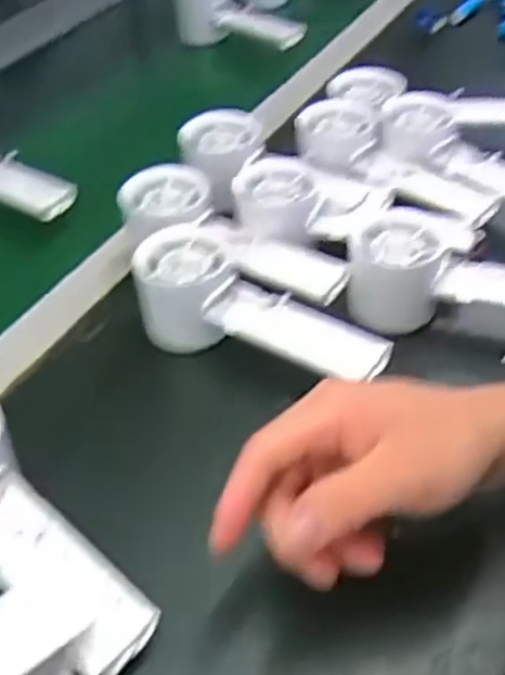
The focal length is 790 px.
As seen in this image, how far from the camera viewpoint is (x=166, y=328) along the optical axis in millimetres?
468

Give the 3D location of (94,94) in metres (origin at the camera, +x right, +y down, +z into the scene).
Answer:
(-0.181, -0.279, 0.898)

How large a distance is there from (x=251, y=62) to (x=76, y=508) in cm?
58.8

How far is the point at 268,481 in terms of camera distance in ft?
1.071

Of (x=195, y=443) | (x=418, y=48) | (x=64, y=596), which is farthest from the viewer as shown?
(x=418, y=48)

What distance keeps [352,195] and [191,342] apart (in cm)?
16.5

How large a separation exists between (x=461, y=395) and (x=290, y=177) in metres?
0.241

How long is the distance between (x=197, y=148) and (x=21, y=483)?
29.1cm

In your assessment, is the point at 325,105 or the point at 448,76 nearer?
the point at 325,105

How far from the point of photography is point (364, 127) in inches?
22.86

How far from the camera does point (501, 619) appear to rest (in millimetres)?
356

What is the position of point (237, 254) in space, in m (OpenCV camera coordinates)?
(-0.009, -0.052, 0.496)

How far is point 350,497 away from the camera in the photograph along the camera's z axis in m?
0.313

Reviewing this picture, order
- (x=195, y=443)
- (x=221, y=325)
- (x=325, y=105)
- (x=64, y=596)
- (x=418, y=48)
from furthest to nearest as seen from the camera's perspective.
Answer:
(x=418, y=48), (x=325, y=105), (x=195, y=443), (x=221, y=325), (x=64, y=596)

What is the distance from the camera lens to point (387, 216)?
49.6 cm

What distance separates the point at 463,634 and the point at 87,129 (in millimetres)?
753

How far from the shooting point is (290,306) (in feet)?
1.500

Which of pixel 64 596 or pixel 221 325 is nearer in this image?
pixel 64 596

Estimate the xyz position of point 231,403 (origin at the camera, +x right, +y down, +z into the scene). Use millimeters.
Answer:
(-14, 42, 505)

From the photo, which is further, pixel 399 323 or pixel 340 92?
pixel 340 92

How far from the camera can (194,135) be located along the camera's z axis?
58.0 cm

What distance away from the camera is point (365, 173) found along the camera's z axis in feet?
1.881

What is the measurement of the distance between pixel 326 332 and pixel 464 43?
51.7 cm
